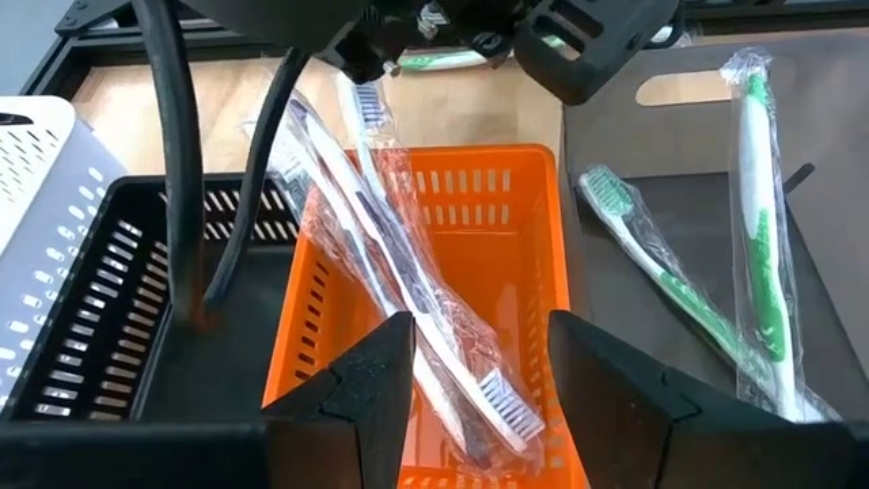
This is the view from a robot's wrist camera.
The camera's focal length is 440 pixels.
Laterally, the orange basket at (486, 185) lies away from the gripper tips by 1.3 cm right.
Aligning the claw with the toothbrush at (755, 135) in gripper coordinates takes 11.7 cm right and 3.9 cm up.
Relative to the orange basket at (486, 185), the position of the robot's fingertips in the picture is lower.
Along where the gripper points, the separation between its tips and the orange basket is 11.7 cm.
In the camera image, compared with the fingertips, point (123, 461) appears lower.
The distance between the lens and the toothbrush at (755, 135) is 17.5 cm.
